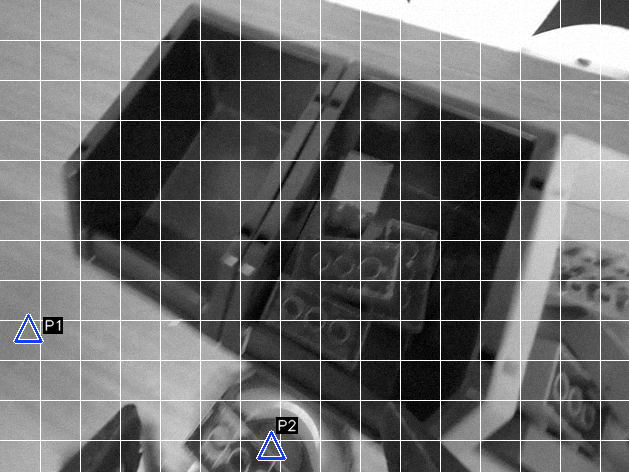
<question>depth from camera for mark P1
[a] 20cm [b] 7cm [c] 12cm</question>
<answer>[a]</answer>
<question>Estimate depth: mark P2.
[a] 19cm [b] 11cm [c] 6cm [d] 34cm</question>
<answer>[a]</answer>
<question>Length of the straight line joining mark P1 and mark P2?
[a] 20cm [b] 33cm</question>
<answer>[a]</answer>
